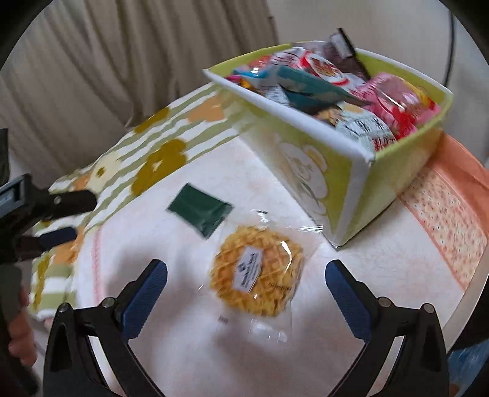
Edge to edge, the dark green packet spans 2.2 inches.
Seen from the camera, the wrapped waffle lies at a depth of 7.9 inches.
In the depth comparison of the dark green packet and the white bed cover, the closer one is the white bed cover.
